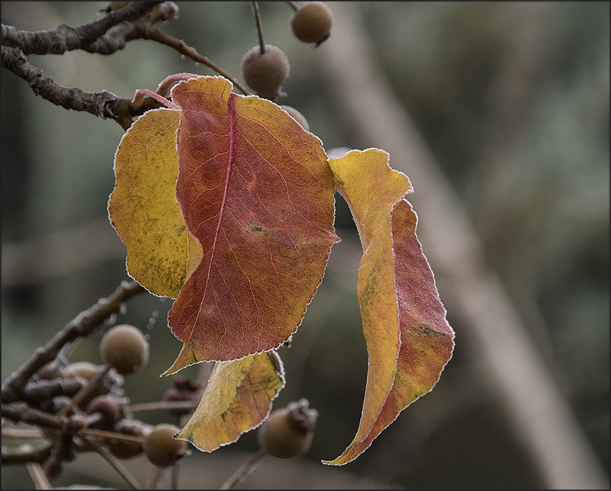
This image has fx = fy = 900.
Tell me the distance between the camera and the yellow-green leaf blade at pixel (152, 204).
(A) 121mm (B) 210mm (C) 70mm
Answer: B
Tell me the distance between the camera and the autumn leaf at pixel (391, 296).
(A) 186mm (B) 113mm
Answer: A
